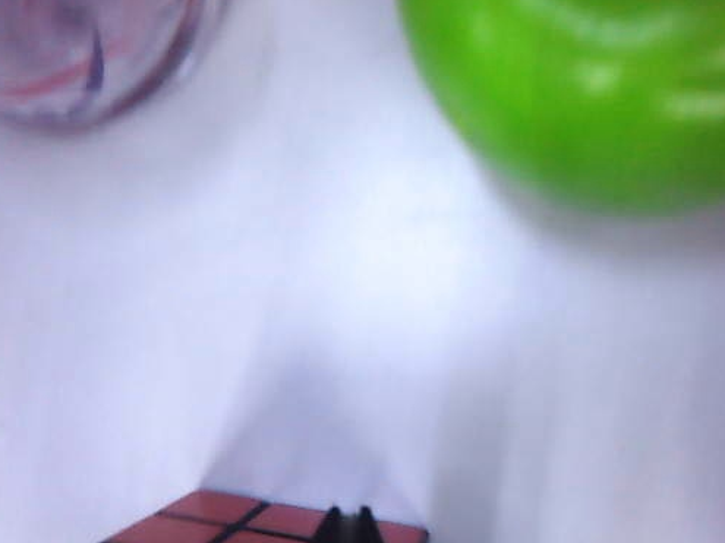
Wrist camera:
(1) distance camera the spot at pixel (709, 406)
[A] 14 cm
[B] 23 cm
Solution: A
(2) When you look at this photo, can you tell me which of the two, the spot at pixel (674, 312) or the apple at pixel (639, 50), is positioned farther away from the camera that took it?
[A] the spot at pixel (674, 312)
[B] the apple at pixel (639, 50)
Solution: A
(3) Let me know whether the spot at pixel (621, 407) is farther from the camera than 6 cm.
[A] Yes
[B] No
Solution: A
